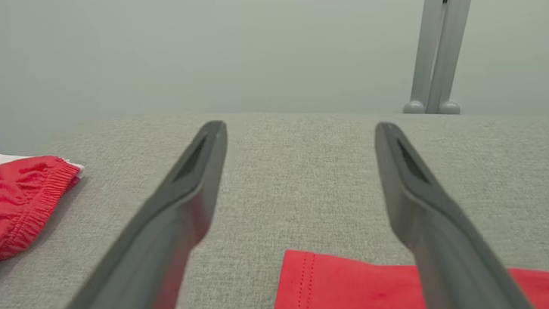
Would the spot at (266,154) be farther from the viewpoint than the spot at (128,251)?
Answer:
yep
Could you estimate how far the spot at (262,265) is from the camera (cm)?
Answer:
approximately 24 centimetres
How far back from the lens is the spot at (159,153) (cm)?
Answer:
approximately 36 centimetres
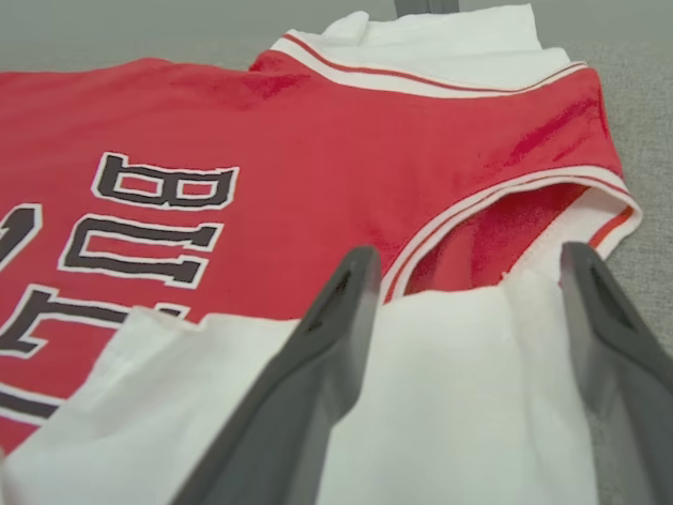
Would the spot at (87,256) be farther from the viewpoint than the spot at (146,452)?
Answer:
yep
Could you estimate how far the spot at (117,59) is from the camera (cm)?
Answer:
approximately 35 centimetres
How far back from the lens is the spot at (338,493) (cm)?
Answer:
approximately 12 centimetres
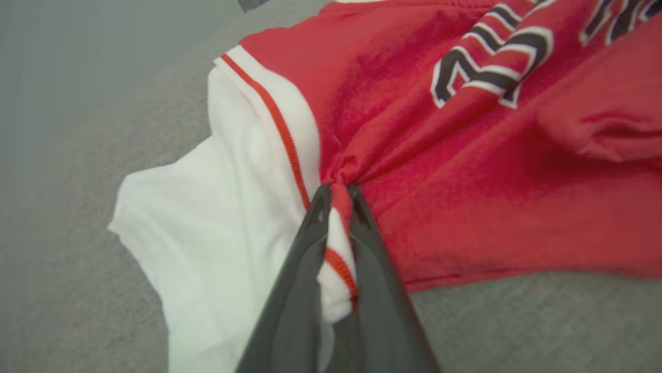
Would the spot at (54,208) be farther from the viewpoint than the spot at (457,41)?
Answer:
yep
Could you estimate how far the spot at (499,351) is from the camera (cm)?
Answer:
approximately 7 centimetres
How far back from the lens is the spot at (140,159) (cm)?
Answer:
approximately 15 centimetres
